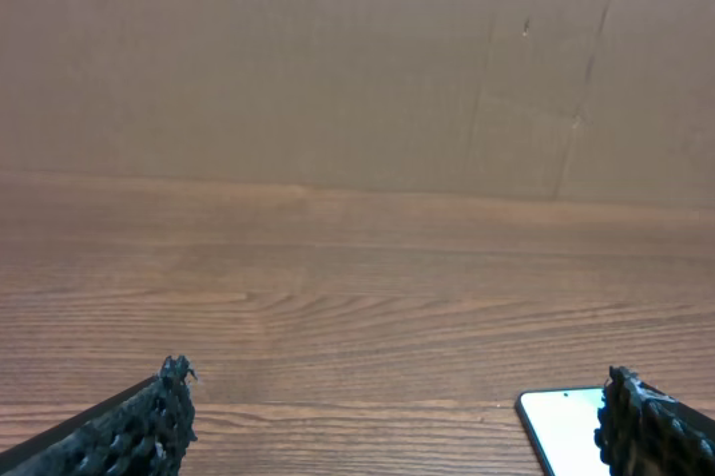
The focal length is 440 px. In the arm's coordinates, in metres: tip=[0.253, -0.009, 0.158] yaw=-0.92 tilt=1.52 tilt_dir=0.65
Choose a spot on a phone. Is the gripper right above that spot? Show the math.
Phone: at (556, 412)
Where the gripper would land: below the image
Offset right in the image ≈ 0.125 m
Offset up in the image ≈ 0.138 m
Image right, in the arm's axes = (cos(yaw), sin(yaw)) = (cos(-0.92), sin(-0.92)) = (0.606, -0.796)
Image up, in the arm's axes = (-sin(yaw), cos(yaw)) = (0.796, 0.606)
Move = offset right × image right + offset up × image up = 0.125 × (0.606, -0.796) + 0.138 × (0.796, 0.606) = (0.186, -0.016) m
Target = tip + move = (0.253, -0.009) + (0.186, -0.016) = (0.439, -0.025) m
Length of the move = √(0.186² + (-0.016)²) = 0.187 m
Lined up (within 0.02 m)? 0.187 ≥ 0.02, so no
